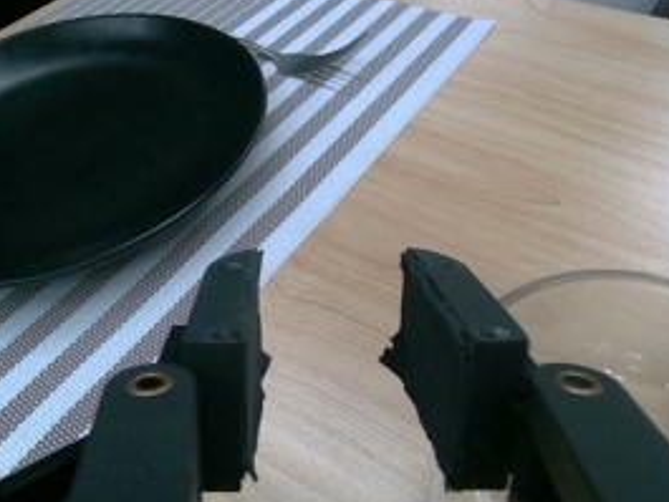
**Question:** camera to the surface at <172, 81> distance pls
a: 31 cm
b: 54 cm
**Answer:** a

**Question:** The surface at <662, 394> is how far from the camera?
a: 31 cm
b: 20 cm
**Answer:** b

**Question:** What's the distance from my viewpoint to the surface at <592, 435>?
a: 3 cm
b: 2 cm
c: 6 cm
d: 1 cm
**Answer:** c

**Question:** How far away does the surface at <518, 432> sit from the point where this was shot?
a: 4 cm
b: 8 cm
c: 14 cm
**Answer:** b

